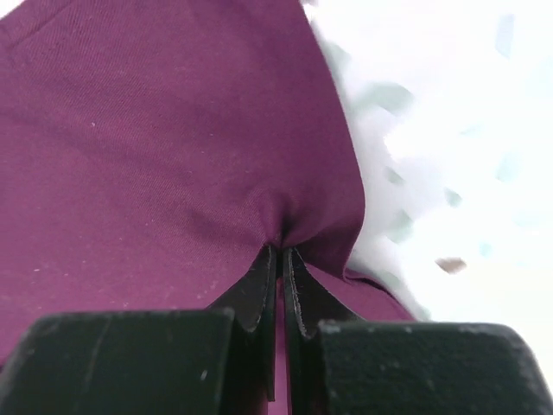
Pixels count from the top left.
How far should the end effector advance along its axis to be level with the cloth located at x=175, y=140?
Around 20 mm forward.
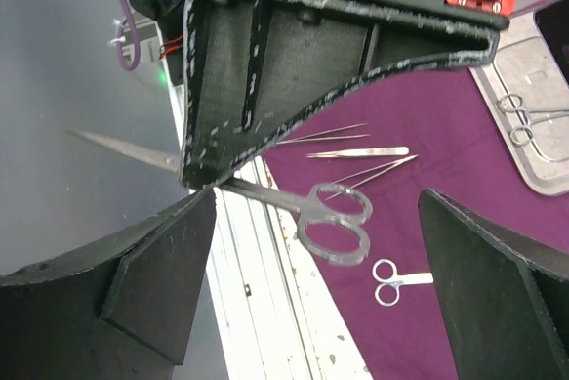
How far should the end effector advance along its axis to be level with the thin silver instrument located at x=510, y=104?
Around 291 mm forward.
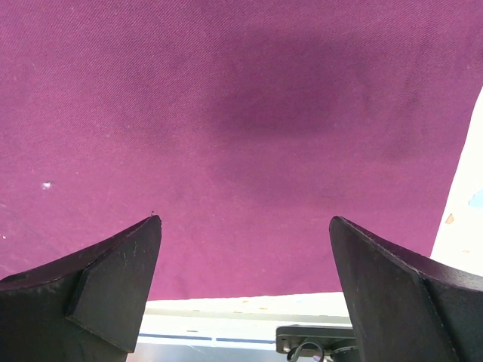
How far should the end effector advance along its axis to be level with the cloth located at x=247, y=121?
Around 45 mm forward.
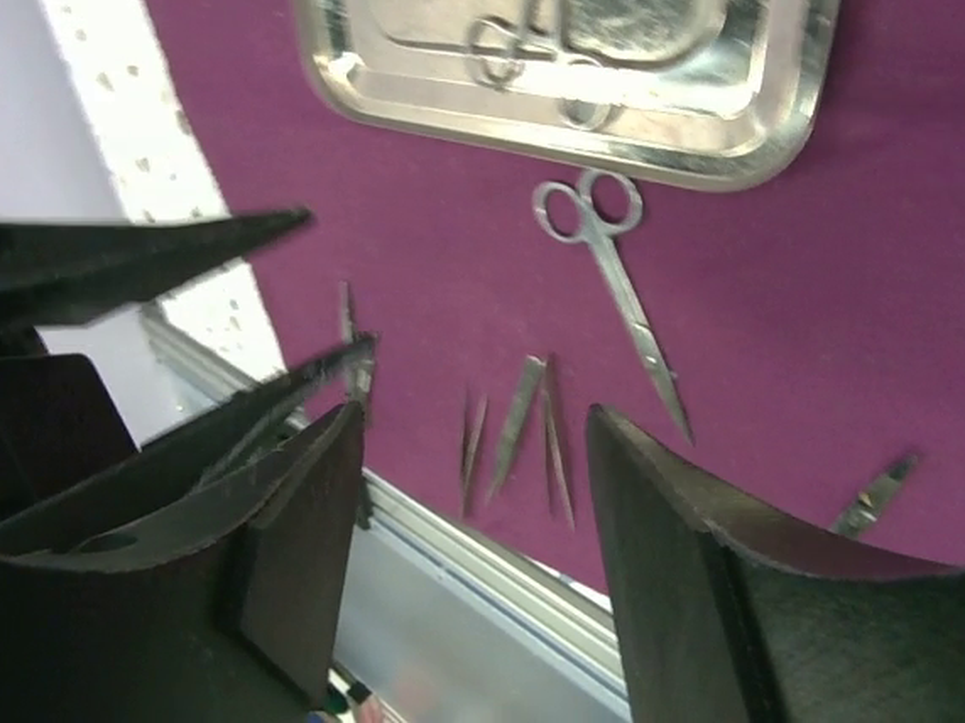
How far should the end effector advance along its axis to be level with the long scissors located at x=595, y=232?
Around 130 mm forward.
